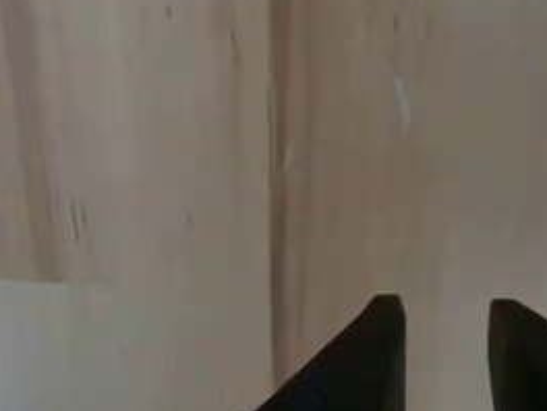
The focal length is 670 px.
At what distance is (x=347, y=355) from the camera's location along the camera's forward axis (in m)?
0.080

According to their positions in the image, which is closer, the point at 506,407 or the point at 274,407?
the point at 274,407

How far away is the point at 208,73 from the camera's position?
0.180 metres

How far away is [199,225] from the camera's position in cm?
18.9

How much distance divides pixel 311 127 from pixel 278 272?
4.0cm

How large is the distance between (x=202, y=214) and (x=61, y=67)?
0.054 metres

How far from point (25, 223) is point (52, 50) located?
5.0 cm

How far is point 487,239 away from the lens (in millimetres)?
164

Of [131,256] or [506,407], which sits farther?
[131,256]

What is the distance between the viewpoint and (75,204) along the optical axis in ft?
0.657

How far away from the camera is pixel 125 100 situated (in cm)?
18.9

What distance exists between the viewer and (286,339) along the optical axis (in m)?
0.187

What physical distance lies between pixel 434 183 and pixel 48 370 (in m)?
0.129

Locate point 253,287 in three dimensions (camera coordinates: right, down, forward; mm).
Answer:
(-5, 22, 187)

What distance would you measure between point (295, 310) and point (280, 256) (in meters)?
0.015

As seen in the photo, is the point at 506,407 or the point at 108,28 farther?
the point at 108,28

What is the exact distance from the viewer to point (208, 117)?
182 millimetres

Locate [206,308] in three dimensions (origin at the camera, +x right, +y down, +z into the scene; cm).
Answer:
(-1.8, 2.9, 19.3)

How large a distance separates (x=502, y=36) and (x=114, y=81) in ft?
0.334

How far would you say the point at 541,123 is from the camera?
154mm

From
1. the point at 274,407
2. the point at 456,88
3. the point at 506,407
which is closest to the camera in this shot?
the point at 274,407

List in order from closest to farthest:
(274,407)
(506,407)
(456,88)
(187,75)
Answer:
(274,407), (506,407), (456,88), (187,75)

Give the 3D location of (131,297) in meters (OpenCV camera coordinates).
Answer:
(-0.039, 0.026, 0.200)
